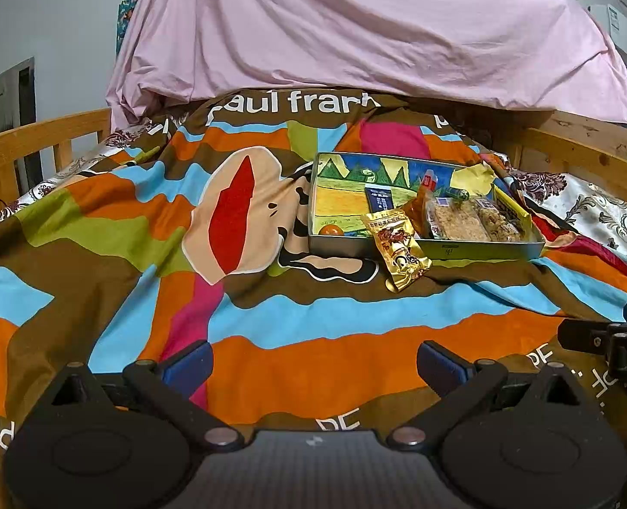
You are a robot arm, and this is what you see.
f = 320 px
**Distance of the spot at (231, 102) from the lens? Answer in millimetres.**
617 mm.

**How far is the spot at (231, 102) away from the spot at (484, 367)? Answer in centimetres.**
68.4 cm.

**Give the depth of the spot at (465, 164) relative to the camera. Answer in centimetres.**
60.1 cm.

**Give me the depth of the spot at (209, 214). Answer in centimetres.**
41.6 cm.

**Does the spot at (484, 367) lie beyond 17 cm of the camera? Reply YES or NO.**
NO.

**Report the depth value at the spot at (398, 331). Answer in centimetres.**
26.6 cm.

